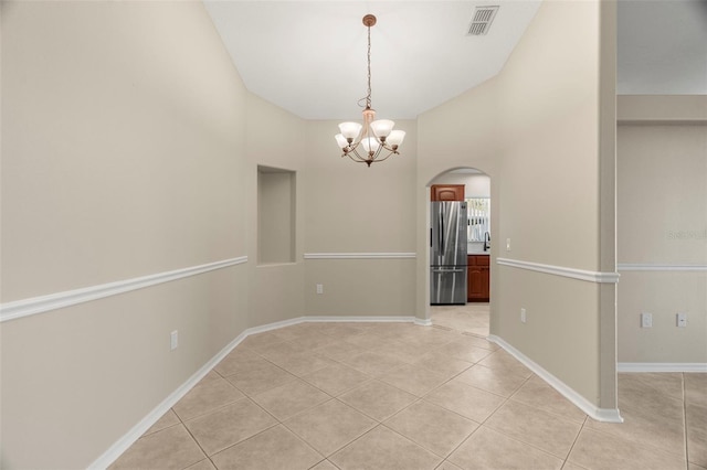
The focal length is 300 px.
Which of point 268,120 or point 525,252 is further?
point 268,120

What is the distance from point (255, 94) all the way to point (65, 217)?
288 centimetres

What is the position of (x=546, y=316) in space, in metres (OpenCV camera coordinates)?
(1.57, 0.66, 2.46)

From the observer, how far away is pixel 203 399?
213 cm

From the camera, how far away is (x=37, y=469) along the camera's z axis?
118 centimetres

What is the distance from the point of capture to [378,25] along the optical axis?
2.54m

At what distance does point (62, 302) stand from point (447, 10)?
10.0 ft

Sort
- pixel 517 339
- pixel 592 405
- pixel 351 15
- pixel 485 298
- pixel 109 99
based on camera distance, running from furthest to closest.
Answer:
1. pixel 485 298
2. pixel 517 339
3. pixel 351 15
4. pixel 592 405
5. pixel 109 99

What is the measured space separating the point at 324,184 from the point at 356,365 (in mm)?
2499

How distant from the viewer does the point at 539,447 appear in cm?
163

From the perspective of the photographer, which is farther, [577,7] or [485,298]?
[485,298]

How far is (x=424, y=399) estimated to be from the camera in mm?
2123

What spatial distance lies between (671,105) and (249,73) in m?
3.87

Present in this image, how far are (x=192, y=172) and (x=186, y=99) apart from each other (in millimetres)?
537

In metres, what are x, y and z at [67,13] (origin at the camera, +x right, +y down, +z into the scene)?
(-1.22, -0.95, 1.29)

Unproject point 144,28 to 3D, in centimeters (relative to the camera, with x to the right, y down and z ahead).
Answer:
(-122, -121, 176)

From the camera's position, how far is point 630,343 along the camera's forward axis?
2607 mm

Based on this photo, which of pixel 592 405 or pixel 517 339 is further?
pixel 517 339

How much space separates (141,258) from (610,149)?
295 cm

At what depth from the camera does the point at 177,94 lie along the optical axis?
2.15m

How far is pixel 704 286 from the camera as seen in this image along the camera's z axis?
257 cm

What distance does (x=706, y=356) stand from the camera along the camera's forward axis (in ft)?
8.41

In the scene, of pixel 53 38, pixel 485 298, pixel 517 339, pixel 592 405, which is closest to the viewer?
pixel 53 38
